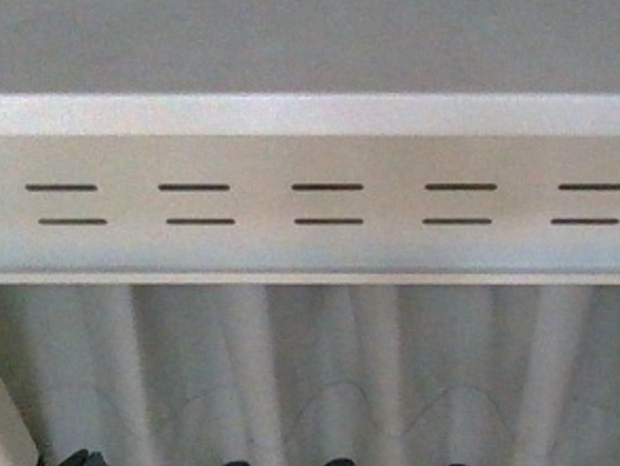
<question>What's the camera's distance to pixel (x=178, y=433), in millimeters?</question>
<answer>765</answer>
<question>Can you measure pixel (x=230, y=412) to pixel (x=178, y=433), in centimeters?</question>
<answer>5.1</answer>
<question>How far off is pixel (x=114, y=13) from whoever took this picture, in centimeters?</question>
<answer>44.2</answer>
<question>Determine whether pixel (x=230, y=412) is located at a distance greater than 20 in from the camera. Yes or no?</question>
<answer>yes</answer>
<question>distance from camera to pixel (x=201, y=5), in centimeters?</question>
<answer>44.7</answer>
